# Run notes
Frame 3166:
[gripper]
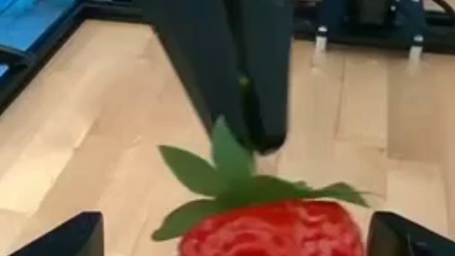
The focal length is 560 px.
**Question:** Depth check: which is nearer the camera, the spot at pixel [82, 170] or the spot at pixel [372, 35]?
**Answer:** The spot at pixel [82, 170]

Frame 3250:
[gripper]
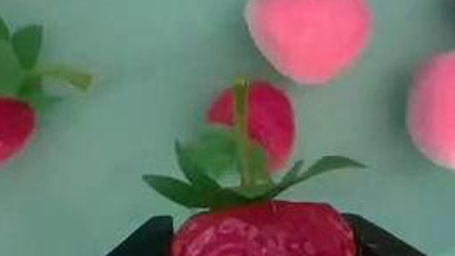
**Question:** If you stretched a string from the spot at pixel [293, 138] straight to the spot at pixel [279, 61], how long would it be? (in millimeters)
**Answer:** Roughly 24 millimetres

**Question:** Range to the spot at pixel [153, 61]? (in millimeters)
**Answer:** Roughly 167 millimetres

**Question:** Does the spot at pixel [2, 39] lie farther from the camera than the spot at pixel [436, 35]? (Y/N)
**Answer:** N

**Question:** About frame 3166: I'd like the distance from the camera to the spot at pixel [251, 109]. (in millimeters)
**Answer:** Roughly 104 millimetres

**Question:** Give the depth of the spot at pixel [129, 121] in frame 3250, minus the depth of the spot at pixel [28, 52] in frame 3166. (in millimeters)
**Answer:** -462 millimetres

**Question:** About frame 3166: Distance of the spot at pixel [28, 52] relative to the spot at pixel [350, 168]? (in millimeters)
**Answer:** Roughly 378 millimetres

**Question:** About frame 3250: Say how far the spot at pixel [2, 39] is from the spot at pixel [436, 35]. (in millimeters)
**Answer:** Roughly 132 millimetres

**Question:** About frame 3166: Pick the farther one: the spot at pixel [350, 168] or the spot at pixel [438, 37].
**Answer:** The spot at pixel [438, 37]

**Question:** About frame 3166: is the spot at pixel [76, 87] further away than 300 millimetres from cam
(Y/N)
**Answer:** Y

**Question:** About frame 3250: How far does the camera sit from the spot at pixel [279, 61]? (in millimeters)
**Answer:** Roughly 160 millimetres

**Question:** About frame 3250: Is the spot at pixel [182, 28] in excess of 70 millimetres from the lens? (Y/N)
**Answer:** Y

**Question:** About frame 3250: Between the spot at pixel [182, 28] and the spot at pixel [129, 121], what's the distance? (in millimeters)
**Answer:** Roughly 32 millimetres

